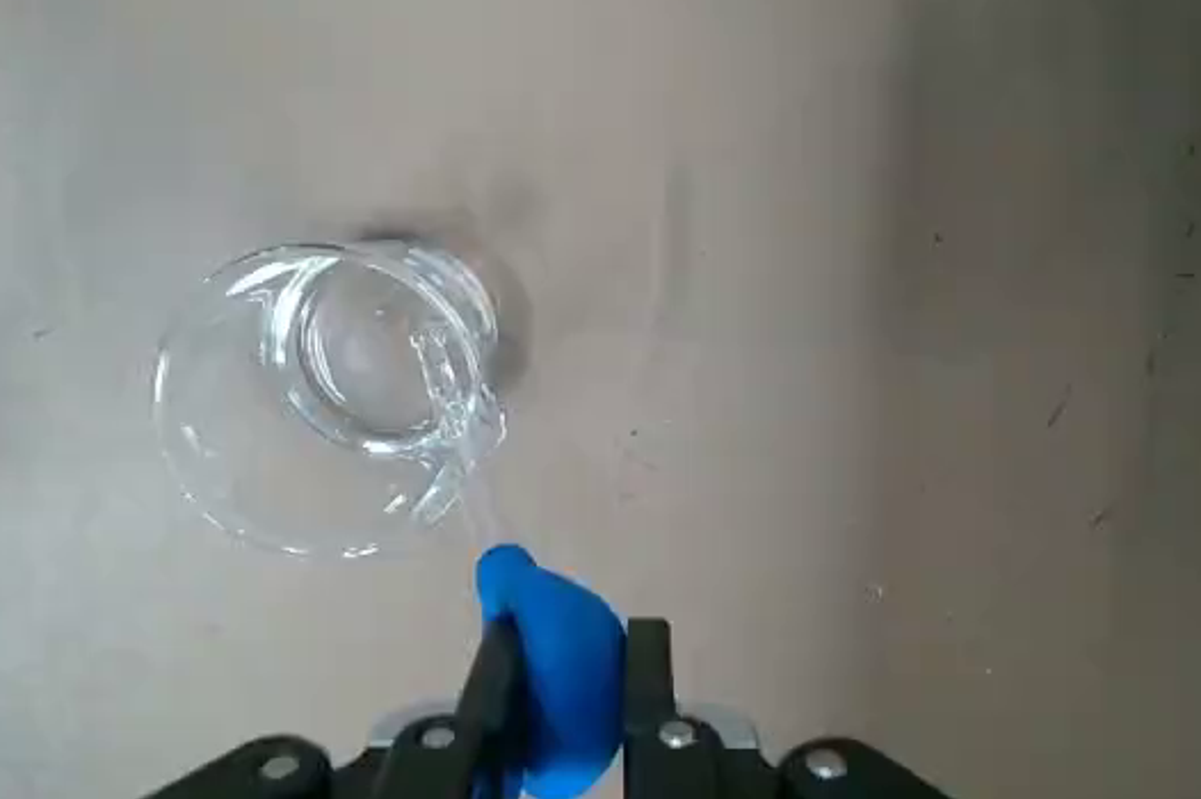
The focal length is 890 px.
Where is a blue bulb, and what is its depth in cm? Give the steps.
Location: (555, 679)
Edges: (544, 568), (575, 797)
Apparent size = √((575 - 544)² + (797 - 568)²) = 231 px
Real size ≈ 3.6 cm
Distance from the camera = focal length · real size / apparent size = 890 · 3.6 / 231 = 13.9 cm
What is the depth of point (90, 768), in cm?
38.3
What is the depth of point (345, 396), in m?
0.365
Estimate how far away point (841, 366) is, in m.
0.388
